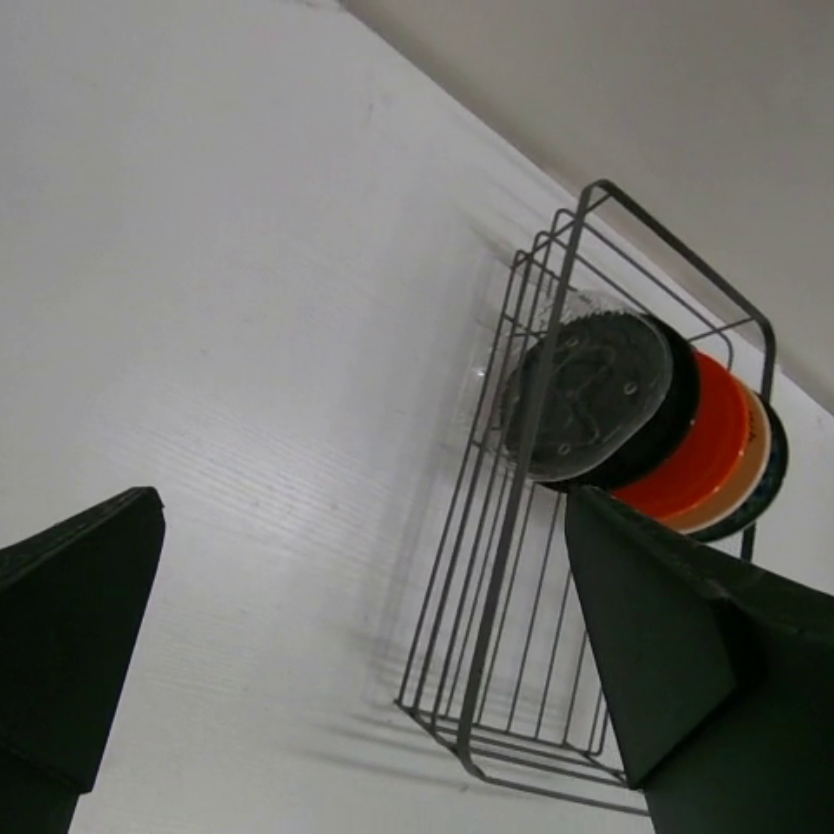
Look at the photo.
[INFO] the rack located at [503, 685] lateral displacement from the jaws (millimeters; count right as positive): 96
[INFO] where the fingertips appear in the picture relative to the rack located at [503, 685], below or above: above
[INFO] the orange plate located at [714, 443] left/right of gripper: right
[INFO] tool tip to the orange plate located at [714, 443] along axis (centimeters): 21.1
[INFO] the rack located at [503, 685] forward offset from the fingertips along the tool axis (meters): 0.090
